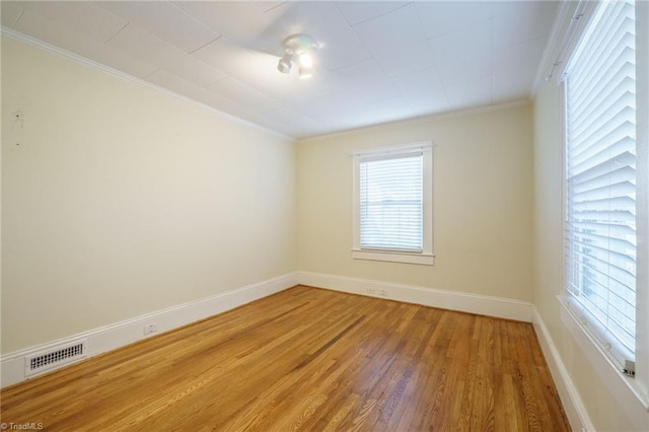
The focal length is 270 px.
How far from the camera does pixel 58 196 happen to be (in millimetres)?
2217

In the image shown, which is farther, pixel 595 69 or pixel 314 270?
pixel 314 270

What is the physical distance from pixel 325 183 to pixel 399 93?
6.58ft

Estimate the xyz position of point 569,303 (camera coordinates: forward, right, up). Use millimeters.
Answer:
(1688, 1516, -543)

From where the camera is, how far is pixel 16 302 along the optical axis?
201 centimetres

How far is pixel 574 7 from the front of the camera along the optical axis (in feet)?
5.15

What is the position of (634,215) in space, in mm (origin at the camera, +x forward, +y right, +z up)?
(1001, 1137, 2)

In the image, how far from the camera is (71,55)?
2250 millimetres

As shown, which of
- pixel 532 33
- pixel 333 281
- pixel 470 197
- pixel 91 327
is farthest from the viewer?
pixel 333 281

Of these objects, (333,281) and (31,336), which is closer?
(31,336)

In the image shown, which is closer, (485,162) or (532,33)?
(532,33)

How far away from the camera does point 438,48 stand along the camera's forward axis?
2.16 metres

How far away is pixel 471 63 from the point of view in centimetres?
238

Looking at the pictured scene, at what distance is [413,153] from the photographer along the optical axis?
3.86m

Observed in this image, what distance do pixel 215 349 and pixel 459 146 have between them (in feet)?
12.0

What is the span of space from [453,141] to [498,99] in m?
0.65

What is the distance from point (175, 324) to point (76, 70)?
8.42 ft

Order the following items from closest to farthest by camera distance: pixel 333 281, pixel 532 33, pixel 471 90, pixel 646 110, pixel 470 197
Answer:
1. pixel 646 110
2. pixel 532 33
3. pixel 471 90
4. pixel 470 197
5. pixel 333 281

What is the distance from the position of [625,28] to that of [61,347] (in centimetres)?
394

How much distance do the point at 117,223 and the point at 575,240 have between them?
360 centimetres

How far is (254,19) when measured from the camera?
1843 millimetres

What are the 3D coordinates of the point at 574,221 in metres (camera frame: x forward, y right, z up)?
(1.69, 1.55, -0.03)

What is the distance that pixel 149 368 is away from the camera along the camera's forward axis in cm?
223
